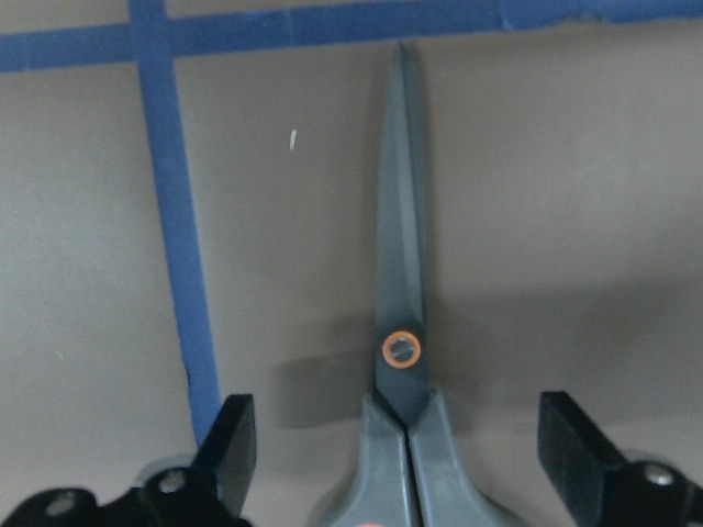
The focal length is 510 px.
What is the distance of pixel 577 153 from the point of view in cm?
14.3

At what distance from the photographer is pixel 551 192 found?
14.6cm

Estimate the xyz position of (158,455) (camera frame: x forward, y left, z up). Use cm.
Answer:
(16.5, 6.4, -6.3)

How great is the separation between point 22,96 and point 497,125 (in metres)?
0.14

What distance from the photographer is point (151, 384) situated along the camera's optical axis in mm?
161

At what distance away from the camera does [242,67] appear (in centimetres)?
14.3

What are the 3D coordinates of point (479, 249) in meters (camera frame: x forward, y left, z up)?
(0.149, -0.036, 0.004)

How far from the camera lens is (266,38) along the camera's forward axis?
141 millimetres

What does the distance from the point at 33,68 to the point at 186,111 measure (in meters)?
0.05

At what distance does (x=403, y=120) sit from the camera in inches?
5.54

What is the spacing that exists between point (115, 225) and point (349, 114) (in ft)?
0.25

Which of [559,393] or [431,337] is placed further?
[431,337]

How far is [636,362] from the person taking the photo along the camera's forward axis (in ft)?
0.50

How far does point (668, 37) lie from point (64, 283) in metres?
0.19

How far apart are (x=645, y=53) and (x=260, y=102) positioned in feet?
0.35

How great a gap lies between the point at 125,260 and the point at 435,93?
104 mm

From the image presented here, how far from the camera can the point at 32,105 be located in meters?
0.15

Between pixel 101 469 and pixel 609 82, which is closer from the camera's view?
pixel 609 82

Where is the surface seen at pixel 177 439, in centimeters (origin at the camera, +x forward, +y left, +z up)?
(16.4, 5.8, -5.7)

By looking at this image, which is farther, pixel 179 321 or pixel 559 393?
pixel 179 321

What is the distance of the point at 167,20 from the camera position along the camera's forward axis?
0.14m
